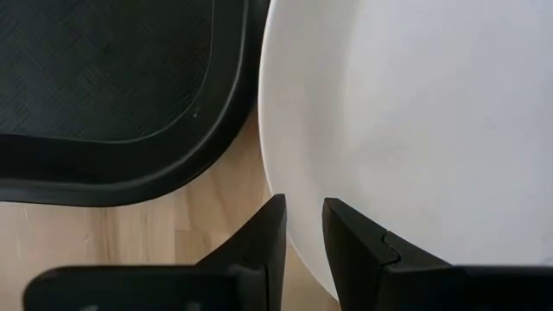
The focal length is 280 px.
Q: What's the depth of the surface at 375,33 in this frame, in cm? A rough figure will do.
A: 12 centimetres.
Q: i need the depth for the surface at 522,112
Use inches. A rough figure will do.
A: 6 inches.
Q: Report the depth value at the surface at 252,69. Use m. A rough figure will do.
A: 0.12 metres.
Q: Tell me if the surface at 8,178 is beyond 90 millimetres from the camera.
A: Yes.
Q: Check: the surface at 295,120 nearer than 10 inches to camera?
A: Yes.
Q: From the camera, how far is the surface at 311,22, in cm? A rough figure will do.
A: 11 centimetres.
